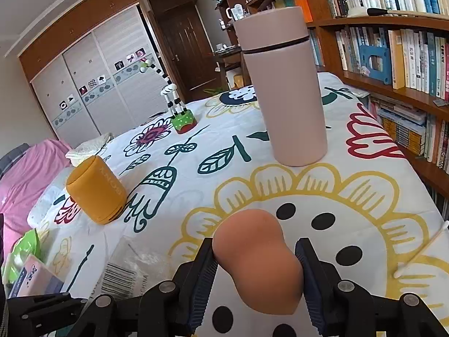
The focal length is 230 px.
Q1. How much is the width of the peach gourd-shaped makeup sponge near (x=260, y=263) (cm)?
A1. Probably around 3.1 centimetres.

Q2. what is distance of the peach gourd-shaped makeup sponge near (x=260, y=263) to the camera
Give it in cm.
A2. Roughly 9.5 centimetres.

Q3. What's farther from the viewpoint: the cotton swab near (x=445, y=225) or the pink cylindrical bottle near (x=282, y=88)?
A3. I'd go with the pink cylindrical bottle.

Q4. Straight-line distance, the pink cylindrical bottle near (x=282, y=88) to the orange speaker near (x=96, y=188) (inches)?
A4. It comes to 9.9 inches.

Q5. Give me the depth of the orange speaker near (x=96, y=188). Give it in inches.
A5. Around 9.3 inches.

